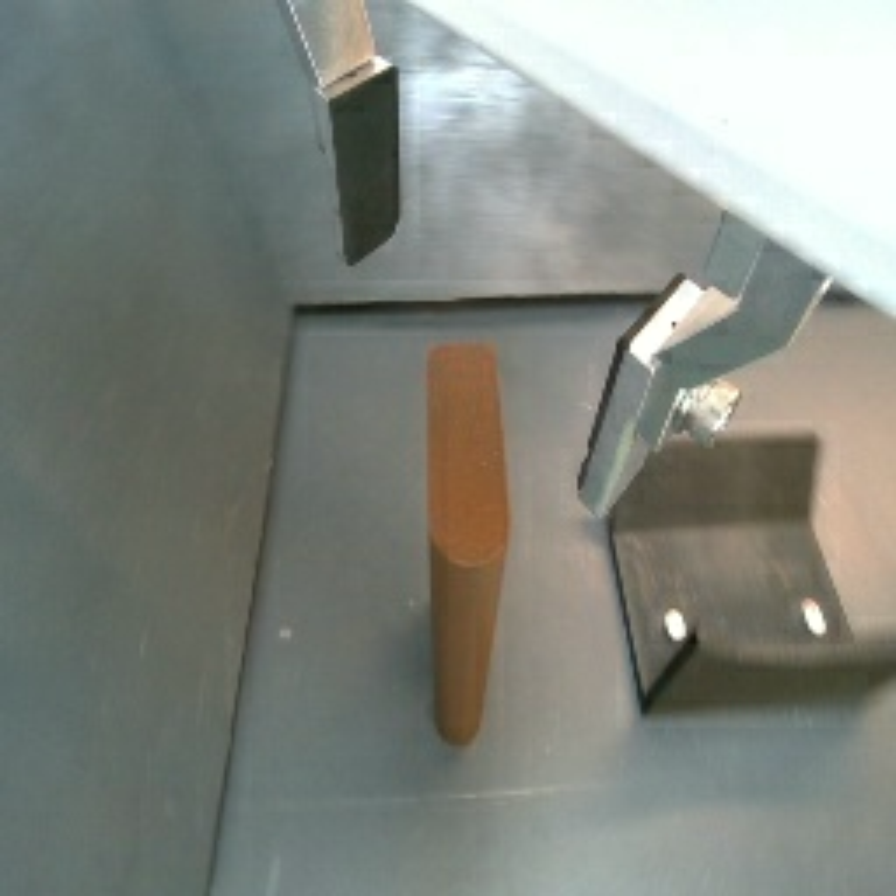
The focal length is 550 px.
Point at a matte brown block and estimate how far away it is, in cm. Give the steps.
Pixel: (467, 477)
Edges: (432, 544), (505, 544)
Apparent span = 505 - 432 = 73 px
Real span ≈ 2.1 cm
Distance = focal length · real span / apparent span = 550 · 2.1 / 73 = 15.8 cm
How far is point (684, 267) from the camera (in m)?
0.403
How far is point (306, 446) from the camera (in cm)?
35.5
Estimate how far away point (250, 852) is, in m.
0.253
